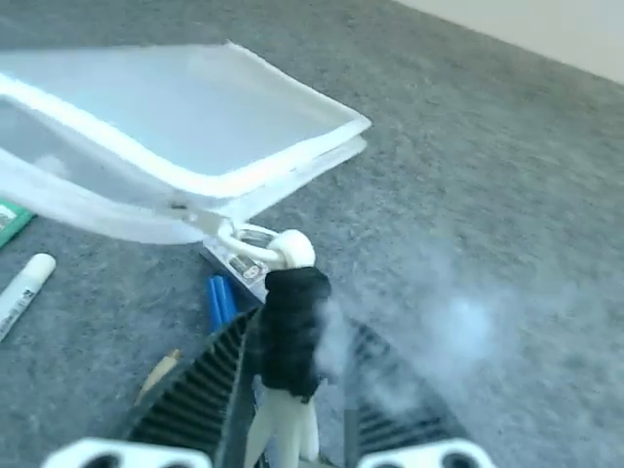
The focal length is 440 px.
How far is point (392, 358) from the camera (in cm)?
10.2
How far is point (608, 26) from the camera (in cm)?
38.4
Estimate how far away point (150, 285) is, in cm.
23.7
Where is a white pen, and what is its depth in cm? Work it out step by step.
Position in the image: (18, 294)
Edge pixels: (7, 285), (30, 302)
Apparent span = √((30 - 7)² + (302 - 285)²) = 29 px
Physical span ≈ 1.4 cm
Distance = focal length × physical span / apparent span = 440 × 1.4 / 29 = 21.2 cm
